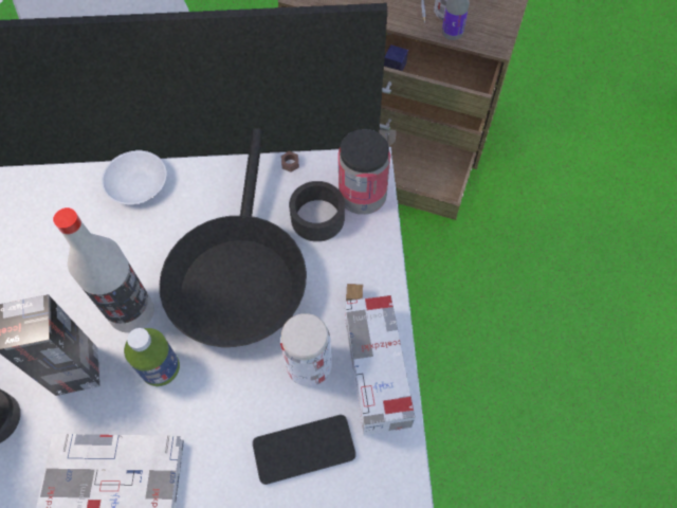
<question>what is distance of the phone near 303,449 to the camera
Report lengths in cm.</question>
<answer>101.2 centimeters</answer>
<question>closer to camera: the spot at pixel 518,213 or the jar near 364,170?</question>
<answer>the jar near 364,170</answer>
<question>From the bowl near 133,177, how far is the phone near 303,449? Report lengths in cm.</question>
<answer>59.0 centimeters</answer>
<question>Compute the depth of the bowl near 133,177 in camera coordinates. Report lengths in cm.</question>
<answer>125.1 centimeters</answer>
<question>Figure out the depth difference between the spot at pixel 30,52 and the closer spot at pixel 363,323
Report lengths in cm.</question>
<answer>29.1 centimeters</answer>
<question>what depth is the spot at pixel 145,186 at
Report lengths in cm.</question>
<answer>124.0 centimeters</answer>
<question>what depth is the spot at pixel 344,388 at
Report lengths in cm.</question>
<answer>106.3 centimeters</answer>
